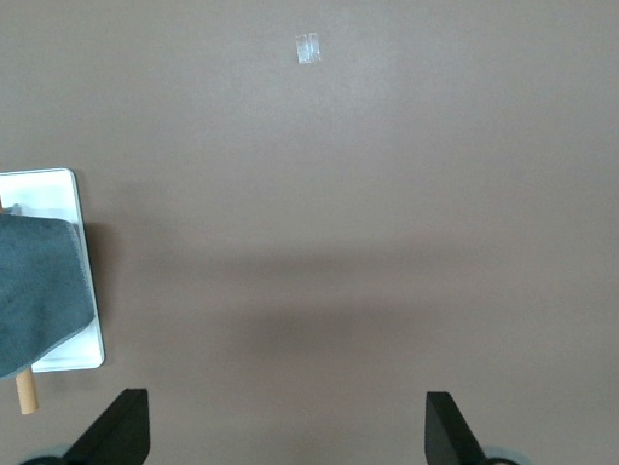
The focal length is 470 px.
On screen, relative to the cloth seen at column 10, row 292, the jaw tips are lower.
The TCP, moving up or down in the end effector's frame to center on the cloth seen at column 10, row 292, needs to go 3.0 cm down.
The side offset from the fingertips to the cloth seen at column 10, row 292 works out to 28.6 cm left.
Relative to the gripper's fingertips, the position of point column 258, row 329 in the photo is higher.
